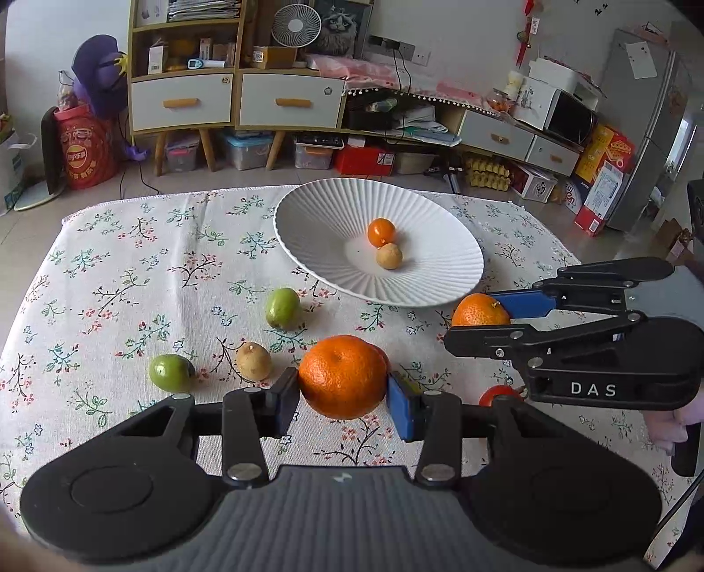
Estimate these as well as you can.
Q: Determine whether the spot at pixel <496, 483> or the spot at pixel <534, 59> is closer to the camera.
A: Of the spot at pixel <496, 483> and the spot at pixel <534, 59>, the lower depth value goes to the spot at pixel <496, 483>.
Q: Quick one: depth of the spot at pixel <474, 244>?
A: Relative to the camera, the spot at pixel <474, 244> sits at a depth of 322 mm.
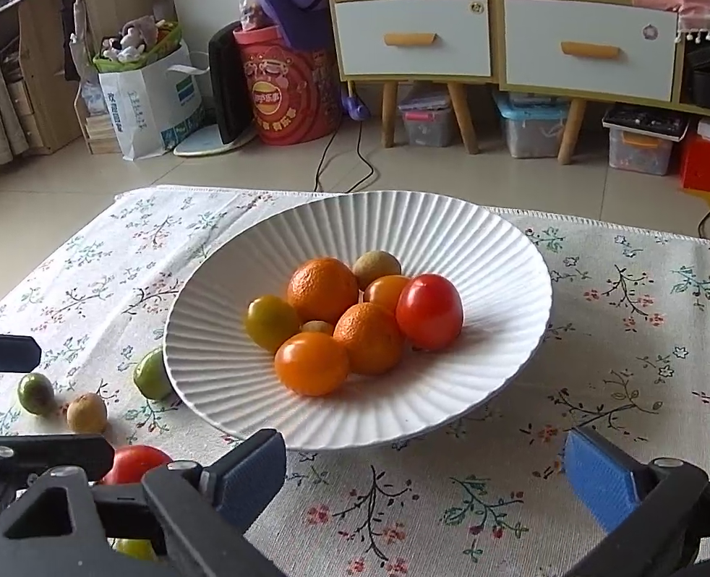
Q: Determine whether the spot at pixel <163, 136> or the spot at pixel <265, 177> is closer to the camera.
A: Of the spot at pixel <163, 136> and the spot at pixel <265, 177>, the lower depth value goes to the spot at pixel <265, 177>.
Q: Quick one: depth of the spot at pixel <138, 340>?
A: Relative to the camera, the spot at pixel <138, 340> sits at a depth of 351 mm.
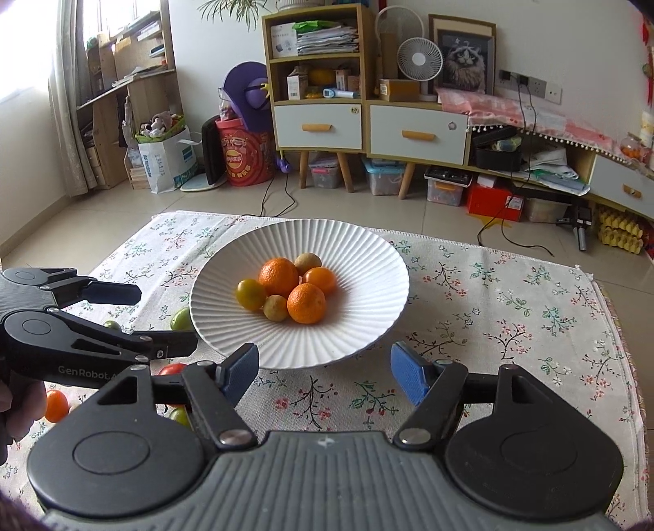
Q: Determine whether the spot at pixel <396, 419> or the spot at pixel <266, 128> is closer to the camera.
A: Of the spot at pixel <396, 419> and the spot at pixel <266, 128>, the lower depth value goes to the spot at pixel <396, 419>.
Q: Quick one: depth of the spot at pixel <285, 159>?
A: Relative to the camera, the spot at pixel <285, 159> sits at a depth of 1283 mm.
